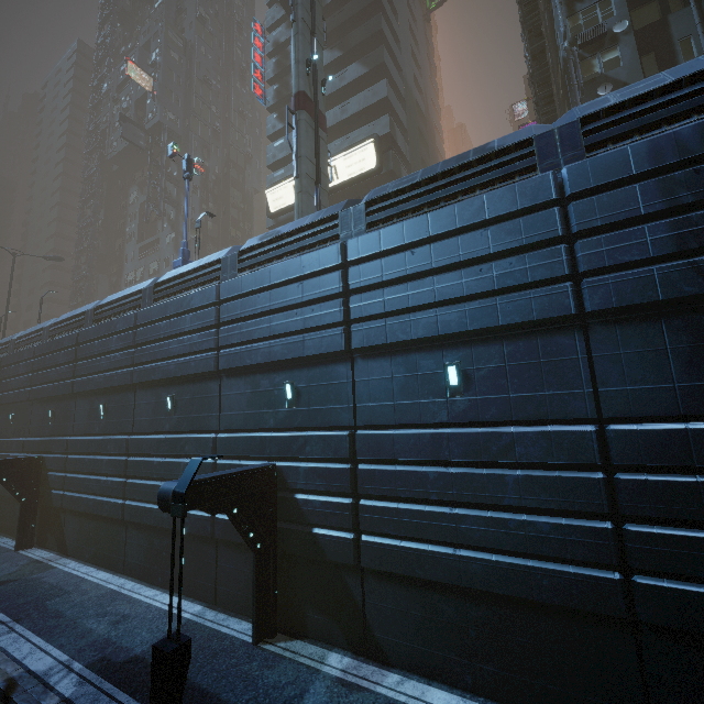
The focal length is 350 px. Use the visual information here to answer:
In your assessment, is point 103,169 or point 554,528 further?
point 103,169

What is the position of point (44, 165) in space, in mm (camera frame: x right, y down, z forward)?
(-61031, -37012, 69875)

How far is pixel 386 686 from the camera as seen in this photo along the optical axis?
8.36 m

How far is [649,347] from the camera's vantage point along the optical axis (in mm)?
7195

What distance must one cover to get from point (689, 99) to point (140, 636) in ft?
66.2

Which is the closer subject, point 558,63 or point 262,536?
point 262,536

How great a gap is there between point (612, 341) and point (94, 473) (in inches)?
855

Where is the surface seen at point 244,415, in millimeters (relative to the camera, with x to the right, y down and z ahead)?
(-3906, 2304, 12820)

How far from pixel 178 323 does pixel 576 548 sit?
15.5 meters

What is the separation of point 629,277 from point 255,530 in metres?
11.6

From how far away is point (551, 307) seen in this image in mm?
8008

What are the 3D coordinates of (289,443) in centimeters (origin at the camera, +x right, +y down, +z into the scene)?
(-200, 296, 1133)

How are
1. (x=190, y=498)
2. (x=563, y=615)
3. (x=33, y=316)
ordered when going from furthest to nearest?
1. (x=33, y=316)
2. (x=190, y=498)
3. (x=563, y=615)

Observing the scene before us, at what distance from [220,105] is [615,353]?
61440mm

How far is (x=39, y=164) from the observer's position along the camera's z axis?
71.2m

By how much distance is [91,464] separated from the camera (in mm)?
17469

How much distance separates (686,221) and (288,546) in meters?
12.7

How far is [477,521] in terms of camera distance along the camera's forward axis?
8.20 m

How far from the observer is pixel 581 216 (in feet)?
26.1

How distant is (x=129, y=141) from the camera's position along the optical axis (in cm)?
4119

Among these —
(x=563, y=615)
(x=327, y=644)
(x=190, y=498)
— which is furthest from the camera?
(x=327, y=644)

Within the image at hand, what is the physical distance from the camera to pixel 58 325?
22.9 meters

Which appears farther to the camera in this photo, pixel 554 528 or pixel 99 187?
pixel 99 187
